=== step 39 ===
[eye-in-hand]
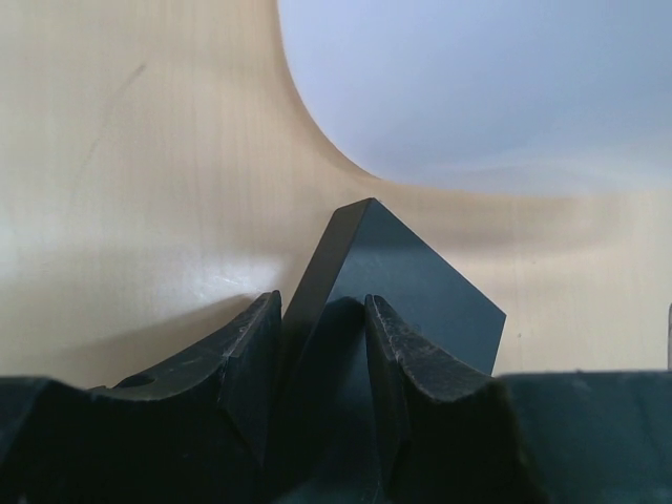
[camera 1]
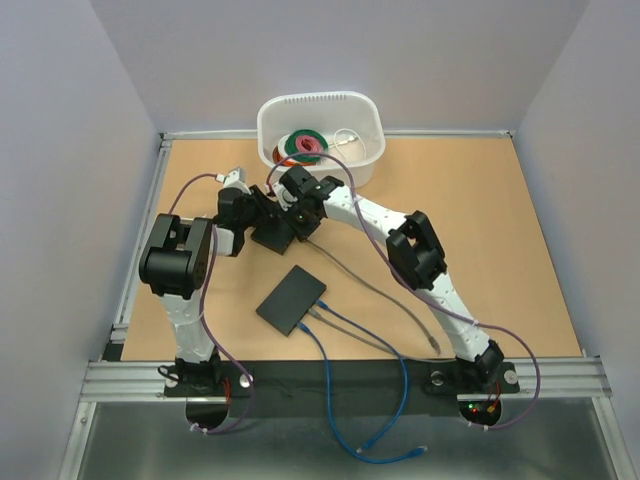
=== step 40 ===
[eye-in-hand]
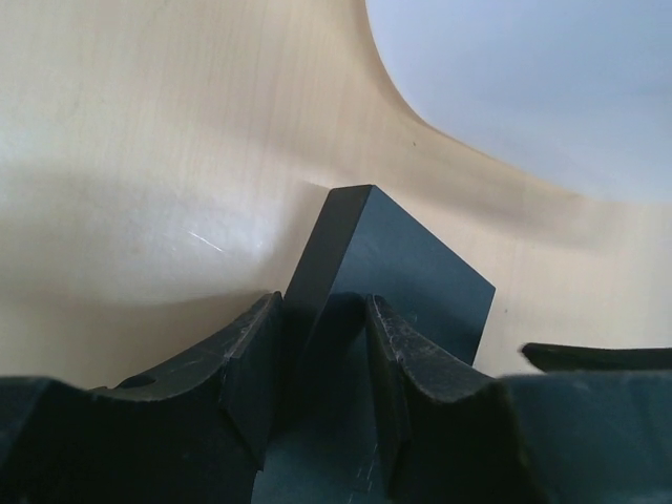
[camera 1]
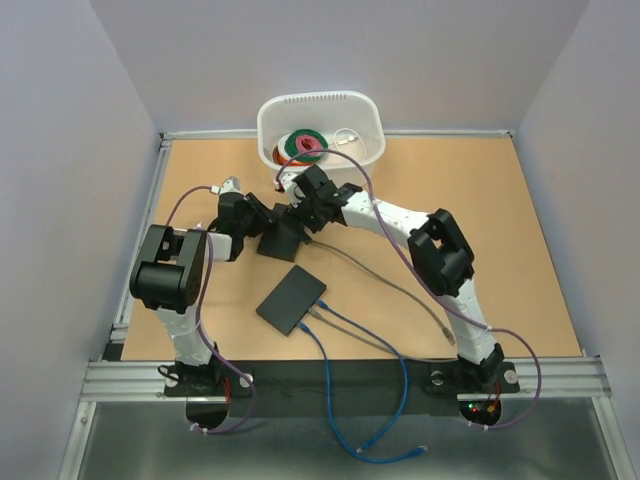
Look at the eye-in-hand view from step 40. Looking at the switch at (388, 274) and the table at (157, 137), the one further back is the switch.
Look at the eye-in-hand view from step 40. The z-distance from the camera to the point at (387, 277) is 0.154 metres.
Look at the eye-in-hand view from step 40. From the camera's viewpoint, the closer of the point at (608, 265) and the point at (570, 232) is the point at (570, 232).
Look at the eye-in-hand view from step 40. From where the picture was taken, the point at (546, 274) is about 0.294 metres away.
